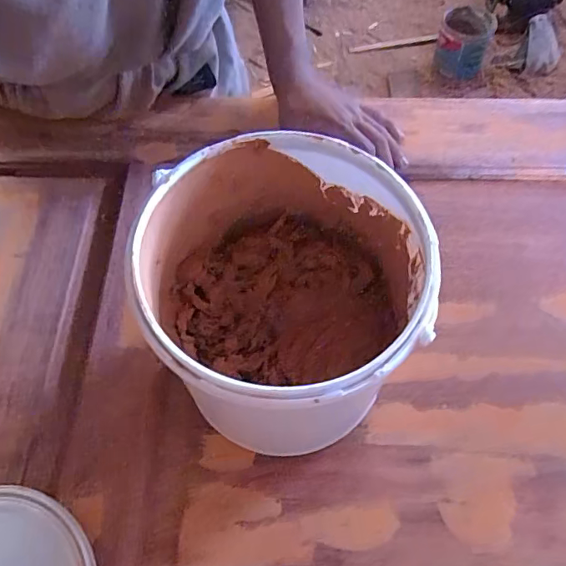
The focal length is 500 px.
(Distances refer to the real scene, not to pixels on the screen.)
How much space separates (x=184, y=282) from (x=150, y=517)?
0.611 ft

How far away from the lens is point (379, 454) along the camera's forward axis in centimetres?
41.5

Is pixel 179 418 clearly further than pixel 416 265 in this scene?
Yes

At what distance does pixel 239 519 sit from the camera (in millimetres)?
392

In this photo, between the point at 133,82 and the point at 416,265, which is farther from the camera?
the point at 133,82

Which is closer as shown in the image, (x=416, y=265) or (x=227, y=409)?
(x=416, y=265)

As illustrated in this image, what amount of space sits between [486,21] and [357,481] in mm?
2040

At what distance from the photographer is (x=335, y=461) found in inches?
16.19

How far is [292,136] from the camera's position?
33.0 centimetres

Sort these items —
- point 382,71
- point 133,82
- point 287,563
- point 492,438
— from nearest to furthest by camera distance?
1. point 287,563
2. point 492,438
3. point 133,82
4. point 382,71

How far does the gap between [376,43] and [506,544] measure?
217.7 centimetres

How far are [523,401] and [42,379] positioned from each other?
0.421 m

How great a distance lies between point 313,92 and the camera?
1.760 feet

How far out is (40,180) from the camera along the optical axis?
551mm

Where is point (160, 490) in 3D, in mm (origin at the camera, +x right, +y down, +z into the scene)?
(-98, 165, 401)

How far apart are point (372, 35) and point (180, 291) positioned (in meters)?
2.173

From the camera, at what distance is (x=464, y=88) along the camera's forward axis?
1.998 meters

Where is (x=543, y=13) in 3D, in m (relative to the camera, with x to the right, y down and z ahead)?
(1.036, -1.069, 1.998)

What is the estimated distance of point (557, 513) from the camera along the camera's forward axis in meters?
0.389

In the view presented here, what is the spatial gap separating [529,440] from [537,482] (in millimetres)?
33

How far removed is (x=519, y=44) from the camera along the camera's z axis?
1950 mm

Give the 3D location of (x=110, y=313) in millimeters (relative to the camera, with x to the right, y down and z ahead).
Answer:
(-159, 28, 463)

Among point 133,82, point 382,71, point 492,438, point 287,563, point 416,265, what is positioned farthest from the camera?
point 382,71
